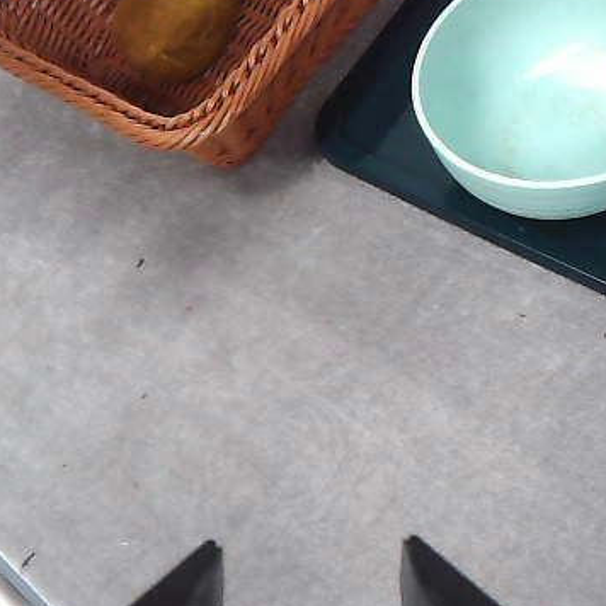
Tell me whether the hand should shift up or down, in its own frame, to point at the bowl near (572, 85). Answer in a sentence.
Shift up.
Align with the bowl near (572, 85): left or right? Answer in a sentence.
Pretty sure it's right.
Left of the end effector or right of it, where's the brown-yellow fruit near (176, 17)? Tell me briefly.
Left!
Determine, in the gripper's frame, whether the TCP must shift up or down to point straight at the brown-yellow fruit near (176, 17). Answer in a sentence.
Move the gripper up.
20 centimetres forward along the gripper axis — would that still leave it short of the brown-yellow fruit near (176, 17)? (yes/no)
yes
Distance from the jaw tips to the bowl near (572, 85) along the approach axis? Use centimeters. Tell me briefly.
Approximately 28.3 centimetres.
